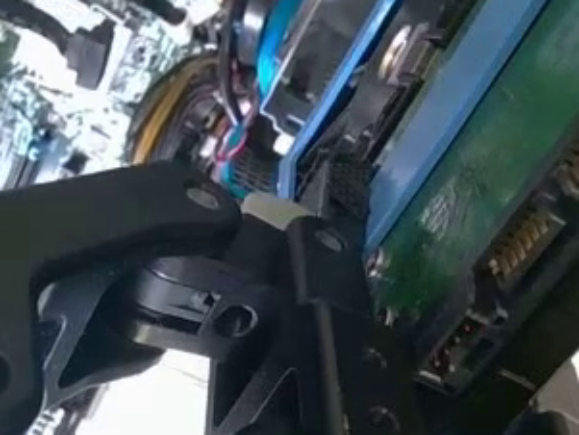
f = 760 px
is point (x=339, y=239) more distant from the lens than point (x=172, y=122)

No.

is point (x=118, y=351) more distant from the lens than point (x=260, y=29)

No.

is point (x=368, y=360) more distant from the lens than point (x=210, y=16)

No.

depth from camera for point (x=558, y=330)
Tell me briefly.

Approximately 0.101 meters.

